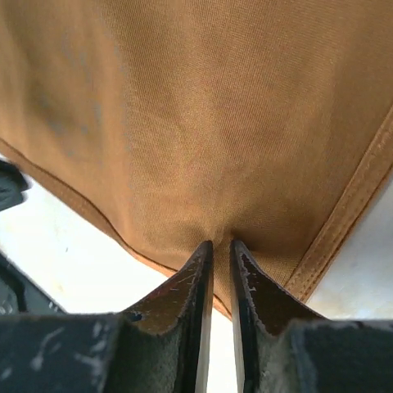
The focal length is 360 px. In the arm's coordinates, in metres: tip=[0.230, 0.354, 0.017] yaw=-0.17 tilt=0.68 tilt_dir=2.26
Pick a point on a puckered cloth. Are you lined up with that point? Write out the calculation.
Puckered cloth: at (221, 237)
Going straight down, the gripper lands at: (224, 246)
Error right in the picture ≈ -0.001 m
Error up in the picture ≈ 0.004 m
Picture right, in the arm's axes = (cos(yaw), sin(yaw)) = (cos(-0.17), sin(-0.17)) = (0.986, -0.169)
Picture up, in the arm's axes = (-sin(yaw), cos(yaw)) = (0.169, 0.986)
Move = error right × picture right + error up × picture up = -0.001 × (0.986, -0.169) + 0.004 × (0.169, 0.986) = (0.000, 0.004) m
Target = tip + move = (0.230, 0.354) + (0.000, 0.004) = (0.230, 0.358) m
Length of the move = √(0.000² + 0.004²) = 0.004 m
Lined up (within 0.02 m)? 0.004 < 0.02, so yes
